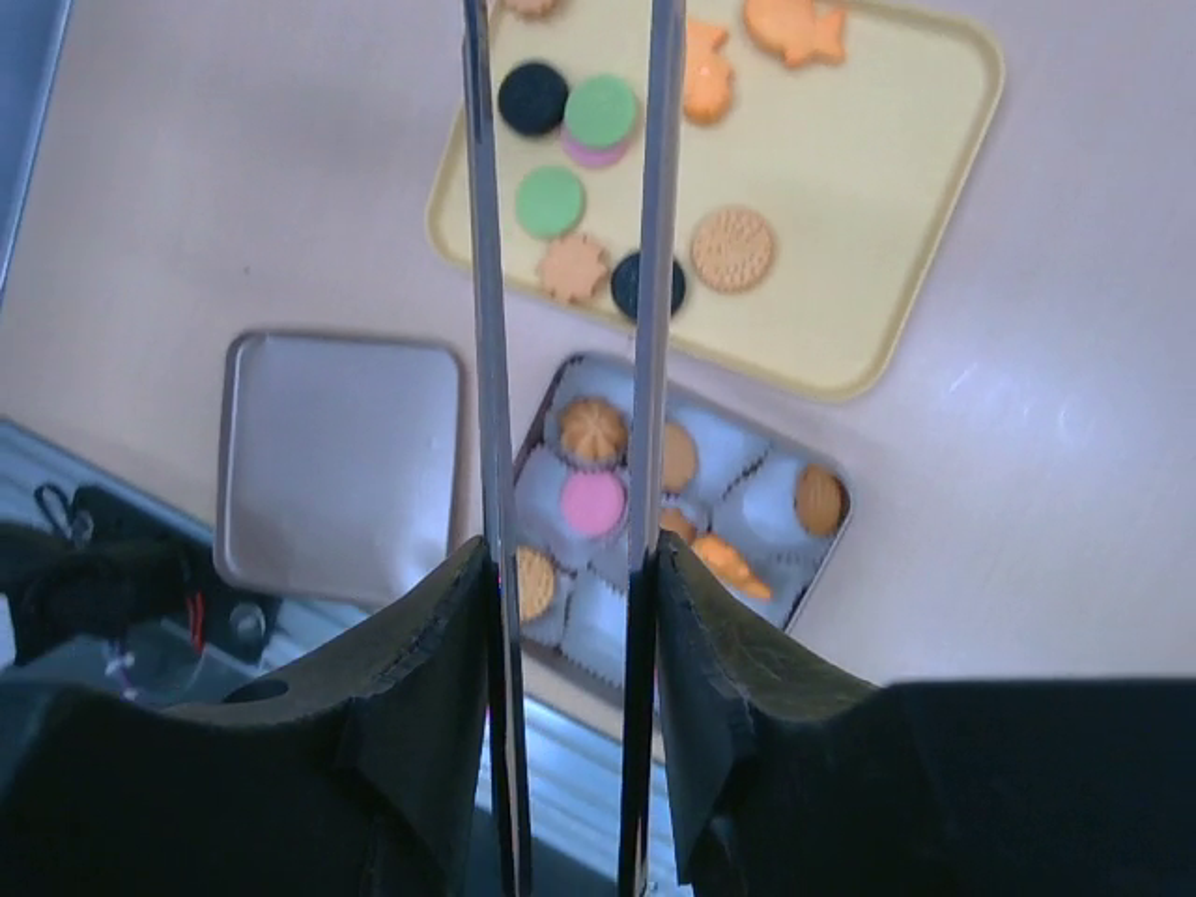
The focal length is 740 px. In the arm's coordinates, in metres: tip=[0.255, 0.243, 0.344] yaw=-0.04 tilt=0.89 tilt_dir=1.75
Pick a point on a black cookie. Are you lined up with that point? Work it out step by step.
Black cookie: at (533, 92)
Spot straight below the gripper: (724, 478)
Gap right in the image ≈ -0.113 m
Gap up in the image ≈ 0.240 m
Image right, in the arm's axes = (cos(yaw), sin(yaw)) = (cos(-0.04), sin(-0.04)) = (0.999, -0.040)
Image up, in the arm's axes = (-sin(yaw), cos(yaw)) = (0.040, 0.999)
Move = gap right × image right + gap up × image up = -0.113 × (0.999, -0.040) + 0.240 × (0.040, 0.999) = (-0.103, 0.244) m
Target = tip + move = (0.255, 0.243) + (-0.103, 0.244) = (0.152, 0.487) m
Length of the move = √((-0.103)² + 0.244²) = 0.265 m
Lined up (within 0.02 m)? 0.265 ≥ 0.02, so no
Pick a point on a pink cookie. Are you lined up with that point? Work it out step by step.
Pink cookie: at (591, 496)
Spot straight below the gripper: (724, 478)
Gap right in the image ≈ -0.081 m
Gap up in the image ≈ -0.010 m
Image right, in the arm's axes = (cos(yaw), sin(yaw)) = (cos(-0.04), sin(-0.04)) = (0.999, -0.040)
Image up, in the arm's axes = (-sin(yaw), cos(yaw)) = (0.040, 0.999)
Move = gap right × image right + gap up × image up = -0.081 × (0.999, -0.040) + (-0.010) × (0.040, 0.999) = (-0.081, -0.007) m
Target = tip + move = (0.255, 0.243) + (-0.081, -0.007) = (0.174, 0.236) m
Length of the move = √((-0.081)² + (-0.007)²) = 0.081 m
Lined up (within 0.02 m)? 0.081 ≥ 0.02, so no
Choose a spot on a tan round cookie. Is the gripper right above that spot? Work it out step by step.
Tan round cookie: at (733, 247)
Spot straight below the gripper: (724, 478)
Gap right in the image ≈ 0.008 m
Gap up in the image ≈ 0.136 m
Image right, in the arm's axes = (cos(yaw), sin(yaw)) = (cos(-0.04), sin(-0.04)) = (0.999, -0.040)
Image up, in the arm's axes = (-sin(yaw), cos(yaw)) = (0.040, 0.999)
Move = gap right × image right + gap up × image up = 0.008 × (0.999, -0.040) + 0.136 × (0.040, 0.999) = (0.013, 0.136) m
Target = tip + move = (0.255, 0.243) + (0.013, 0.136) = (0.268, 0.379) m
Length of the move = √(0.013² + 0.136²) = 0.137 m
Lined up (within 0.02 m)? 0.137 ≥ 0.02, so no
